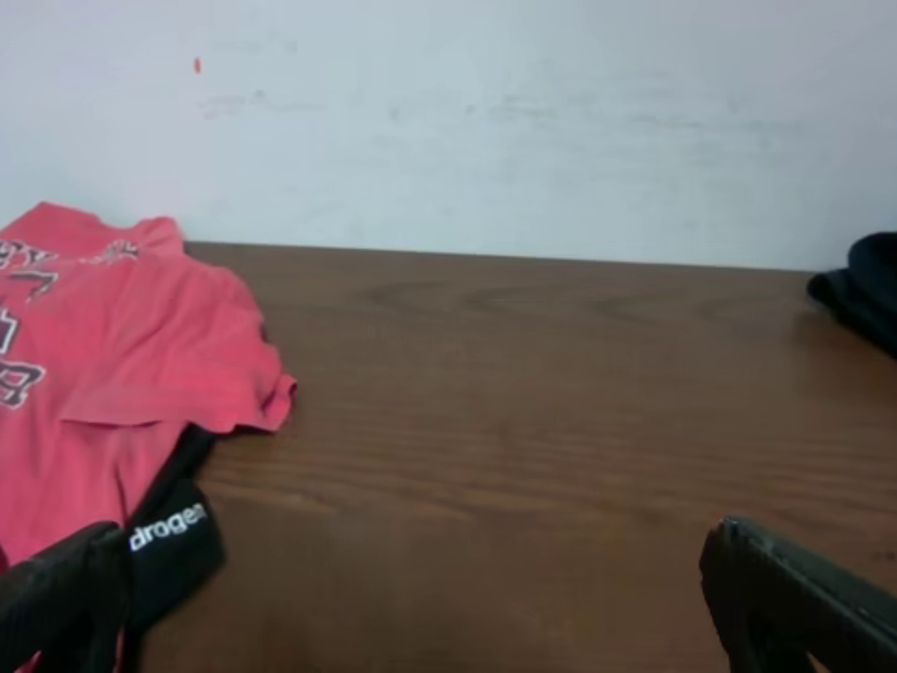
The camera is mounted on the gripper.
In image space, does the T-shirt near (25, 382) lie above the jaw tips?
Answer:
yes
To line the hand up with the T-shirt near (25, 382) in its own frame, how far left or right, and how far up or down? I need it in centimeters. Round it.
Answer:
24 centimeters to the left / 11 centimeters down
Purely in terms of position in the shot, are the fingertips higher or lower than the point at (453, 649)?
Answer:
higher
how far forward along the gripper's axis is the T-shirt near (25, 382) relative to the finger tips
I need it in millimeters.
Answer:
roughly 245 millimeters
